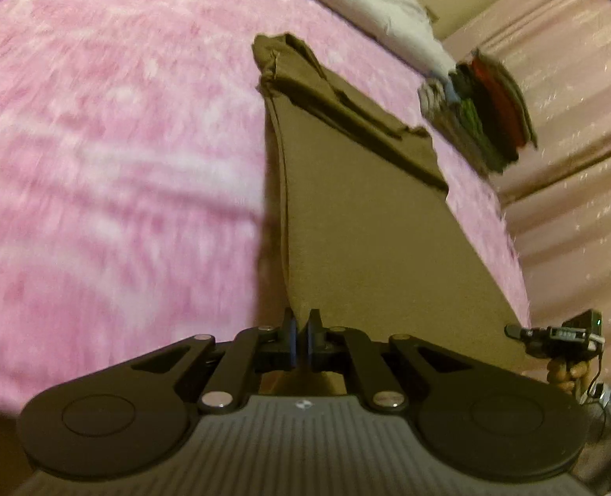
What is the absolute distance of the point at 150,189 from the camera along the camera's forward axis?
19.3 cm

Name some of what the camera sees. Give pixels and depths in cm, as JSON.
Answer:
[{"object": "pink blanket", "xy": [112, 171], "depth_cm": 17.8}]

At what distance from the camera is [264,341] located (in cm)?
10.2

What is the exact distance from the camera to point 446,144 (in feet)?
2.290

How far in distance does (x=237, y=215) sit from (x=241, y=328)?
0.091 meters

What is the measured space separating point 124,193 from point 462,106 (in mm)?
771

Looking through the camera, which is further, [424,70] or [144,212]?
[424,70]

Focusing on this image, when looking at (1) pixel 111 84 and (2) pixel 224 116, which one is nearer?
(1) pixel 111 84

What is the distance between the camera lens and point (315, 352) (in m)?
0.098

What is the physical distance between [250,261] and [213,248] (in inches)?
1.19

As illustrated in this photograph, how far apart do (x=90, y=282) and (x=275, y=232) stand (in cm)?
15.2

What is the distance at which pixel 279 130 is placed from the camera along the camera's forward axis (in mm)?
282

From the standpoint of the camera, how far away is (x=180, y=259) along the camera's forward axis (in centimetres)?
18.8

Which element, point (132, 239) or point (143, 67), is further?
point (143, 67)

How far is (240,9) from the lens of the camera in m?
0.384

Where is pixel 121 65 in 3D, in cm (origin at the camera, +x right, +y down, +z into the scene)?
(-18.9, -18.9, 21.4)

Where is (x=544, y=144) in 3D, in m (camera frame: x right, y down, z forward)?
(1.282, -0.554, 1.101)

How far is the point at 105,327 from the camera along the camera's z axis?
0.470ft
